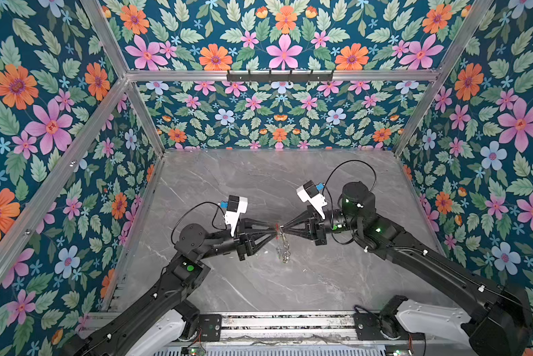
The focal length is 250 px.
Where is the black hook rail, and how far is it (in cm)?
(311, 77), 93.8 cm
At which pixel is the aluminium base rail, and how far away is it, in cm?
(261, 327), 76.8 cm
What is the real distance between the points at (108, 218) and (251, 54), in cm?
78.3
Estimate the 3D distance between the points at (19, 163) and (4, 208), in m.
0.105
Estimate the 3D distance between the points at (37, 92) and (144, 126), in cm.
50.6
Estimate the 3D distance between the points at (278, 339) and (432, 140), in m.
0.948
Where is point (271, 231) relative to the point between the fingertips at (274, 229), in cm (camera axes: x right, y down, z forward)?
-1.0, -0.1, -2.1
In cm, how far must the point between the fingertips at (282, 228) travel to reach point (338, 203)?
15.5
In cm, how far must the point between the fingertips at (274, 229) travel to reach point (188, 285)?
23.7
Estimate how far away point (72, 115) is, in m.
0.724
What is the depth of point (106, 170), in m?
0.880
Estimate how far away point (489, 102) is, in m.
0.764
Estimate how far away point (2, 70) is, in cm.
53.7
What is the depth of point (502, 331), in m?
0.388
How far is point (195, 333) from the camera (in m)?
0.734
